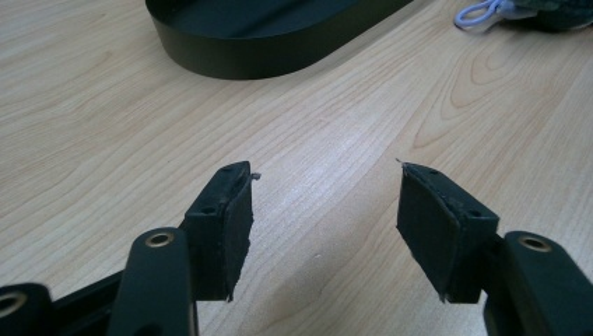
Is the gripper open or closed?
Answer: The gripper is open.
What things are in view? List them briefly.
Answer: Black tray, dark item with a light blue loop, gripper fingers, wooden surface
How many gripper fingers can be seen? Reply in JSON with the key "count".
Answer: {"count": 2}
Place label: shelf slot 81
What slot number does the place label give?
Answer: Slot 81
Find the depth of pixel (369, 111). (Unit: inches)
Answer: 7.4in
